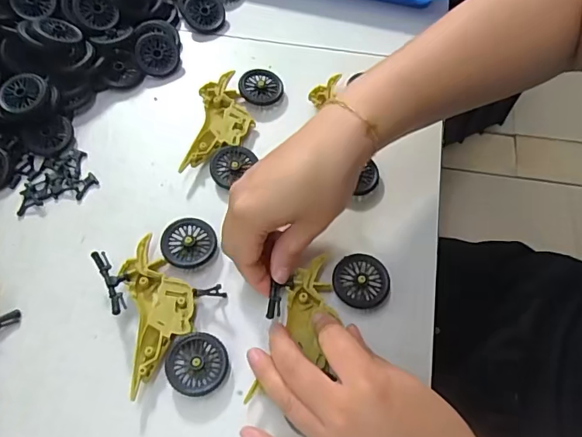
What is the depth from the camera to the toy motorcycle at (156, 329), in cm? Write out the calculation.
Edges: (149, 232), (194, 396)
True span across the view ≈ 11.3 cm
Apparent span = √((194 − 149)² + (396 − 232)²) = 170 px
Focal length ≈ 460 px
Distance from the camera = focal length × true span ÷ apparent span = 460 × 11.3 ÷ 170 = 30.6 cm
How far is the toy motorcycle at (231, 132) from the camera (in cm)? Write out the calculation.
Edges: (261, 68), (219, 185)
True span across the view ≈ 10.3 cm
Apparent span = √((261 − 219)² + (185 − 68)²) = 124 px
Distance from the camera = focal length × true span ÷ apparent span = 460 × 10.3 ÷ 124 = 38.2 cm
